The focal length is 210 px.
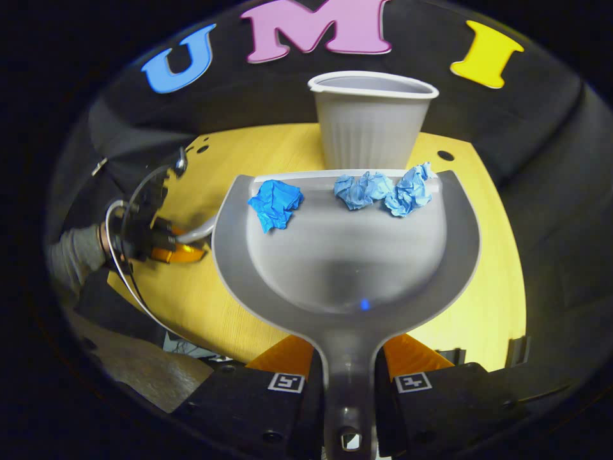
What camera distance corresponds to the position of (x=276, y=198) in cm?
18.9

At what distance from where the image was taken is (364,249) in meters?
0.167

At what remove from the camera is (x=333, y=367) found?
3.43 inches

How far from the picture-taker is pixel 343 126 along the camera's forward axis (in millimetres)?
291

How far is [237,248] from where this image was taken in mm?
172

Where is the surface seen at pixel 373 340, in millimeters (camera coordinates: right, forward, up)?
(38, 103, -77)

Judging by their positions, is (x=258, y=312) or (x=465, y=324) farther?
(x=465, y=324)

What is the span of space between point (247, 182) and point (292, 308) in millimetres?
144

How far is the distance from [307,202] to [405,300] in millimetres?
132

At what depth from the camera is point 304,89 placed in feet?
1.632

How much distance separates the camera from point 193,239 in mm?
355

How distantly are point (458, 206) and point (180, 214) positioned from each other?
0.592 metres

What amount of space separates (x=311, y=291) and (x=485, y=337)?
0.347m

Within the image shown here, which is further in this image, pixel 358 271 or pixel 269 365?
pixel 358 271

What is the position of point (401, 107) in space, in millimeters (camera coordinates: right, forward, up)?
(126, 223, 206)

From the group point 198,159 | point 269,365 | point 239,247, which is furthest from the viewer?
point 198,159

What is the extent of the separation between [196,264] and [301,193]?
0.325 metres

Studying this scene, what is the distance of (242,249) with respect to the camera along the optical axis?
0.177 m

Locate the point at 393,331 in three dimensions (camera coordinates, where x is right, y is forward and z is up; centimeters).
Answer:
(5.1, 10.5, -7.3)

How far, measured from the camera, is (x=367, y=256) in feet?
0.538

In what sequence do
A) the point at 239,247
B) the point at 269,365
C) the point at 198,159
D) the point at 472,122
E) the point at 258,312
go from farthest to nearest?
the point at 198,159, the point at 472,122, the point at 239,247, the point at 258,312, the point at 269,365

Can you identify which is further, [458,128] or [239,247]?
[458,128]

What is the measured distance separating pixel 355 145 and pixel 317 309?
30.1cm
